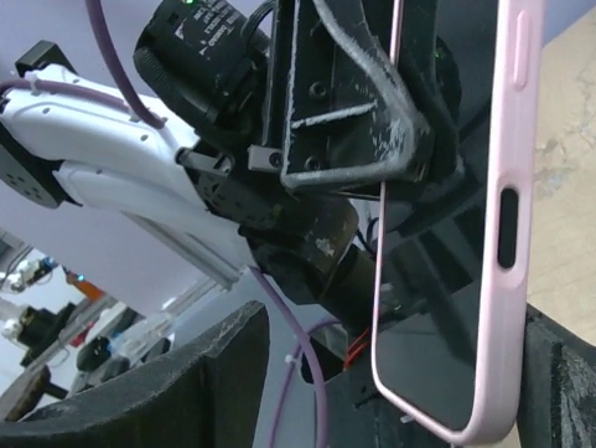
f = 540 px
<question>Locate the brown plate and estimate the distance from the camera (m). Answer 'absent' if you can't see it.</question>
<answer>absent</answer>
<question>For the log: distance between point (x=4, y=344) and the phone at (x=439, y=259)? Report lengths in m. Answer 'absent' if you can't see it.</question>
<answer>3.271 m</answer>
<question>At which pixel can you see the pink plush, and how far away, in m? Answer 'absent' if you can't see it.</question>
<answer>absent</answer>
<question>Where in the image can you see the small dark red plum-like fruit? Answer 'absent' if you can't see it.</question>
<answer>absent</answer>
